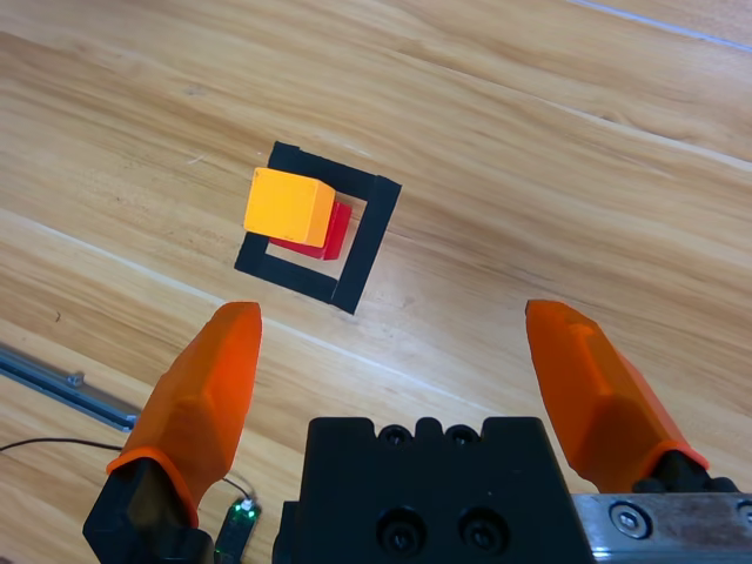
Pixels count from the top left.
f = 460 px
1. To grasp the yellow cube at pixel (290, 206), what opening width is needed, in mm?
49 mm
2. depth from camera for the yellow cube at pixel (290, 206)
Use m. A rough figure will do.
0.27 m
